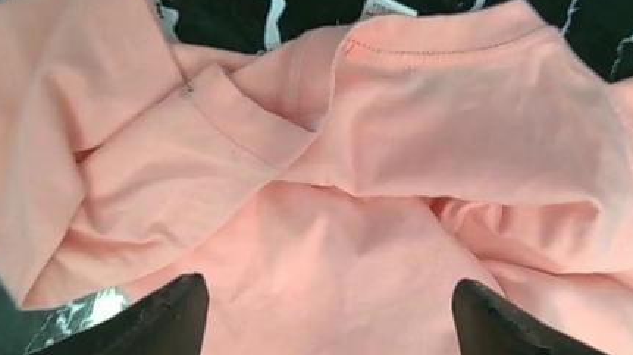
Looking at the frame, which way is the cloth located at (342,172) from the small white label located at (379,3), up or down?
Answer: down
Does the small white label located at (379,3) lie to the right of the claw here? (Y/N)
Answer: Y
